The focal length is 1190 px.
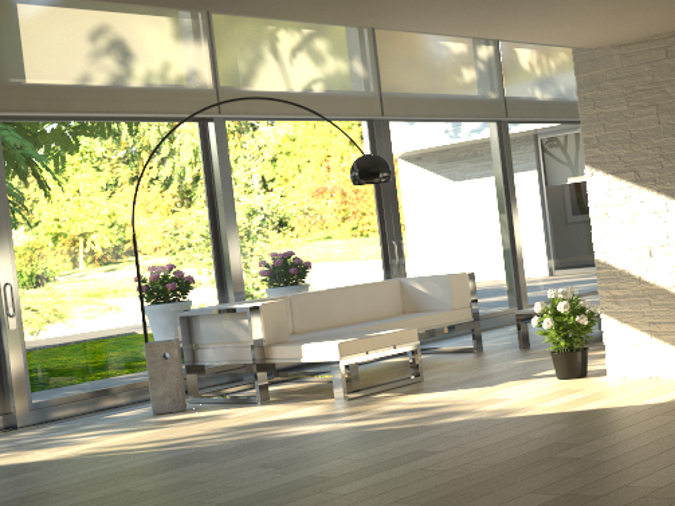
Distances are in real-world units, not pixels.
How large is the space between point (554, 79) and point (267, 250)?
4584mm

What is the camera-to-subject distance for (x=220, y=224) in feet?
30.9

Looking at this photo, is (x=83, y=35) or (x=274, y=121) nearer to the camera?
(x=83, y=35)

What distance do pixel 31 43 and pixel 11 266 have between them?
1.51 meters

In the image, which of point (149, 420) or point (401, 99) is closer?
point (149, 420)

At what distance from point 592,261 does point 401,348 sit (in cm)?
595

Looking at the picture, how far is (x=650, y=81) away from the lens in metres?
6.63

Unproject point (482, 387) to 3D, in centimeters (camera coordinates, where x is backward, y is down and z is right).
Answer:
(-733, 83, 90)

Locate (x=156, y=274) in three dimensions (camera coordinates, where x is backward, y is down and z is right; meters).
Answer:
(-9.05, 0.16, -1.34)

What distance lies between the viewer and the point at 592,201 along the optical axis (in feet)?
22.9

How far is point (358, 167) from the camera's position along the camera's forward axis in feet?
26.1

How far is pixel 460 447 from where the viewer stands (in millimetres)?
5338

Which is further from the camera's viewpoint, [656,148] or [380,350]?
[380,350]

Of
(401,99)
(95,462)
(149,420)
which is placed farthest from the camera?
(401,99)

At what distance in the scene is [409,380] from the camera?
7.92 m

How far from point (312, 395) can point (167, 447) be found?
5.60 feet

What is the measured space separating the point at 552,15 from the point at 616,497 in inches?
101

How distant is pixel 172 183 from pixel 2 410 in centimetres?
212

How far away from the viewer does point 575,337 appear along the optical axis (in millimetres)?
7153

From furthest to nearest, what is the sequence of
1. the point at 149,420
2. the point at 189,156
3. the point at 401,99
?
the point at 401,99 > the point at 189,156 > the point at 149,420

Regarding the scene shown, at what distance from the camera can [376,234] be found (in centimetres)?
1065

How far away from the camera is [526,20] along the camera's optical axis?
5728 mm

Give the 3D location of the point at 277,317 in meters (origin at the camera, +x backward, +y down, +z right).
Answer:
(-8.07, 0.43, -0.40)
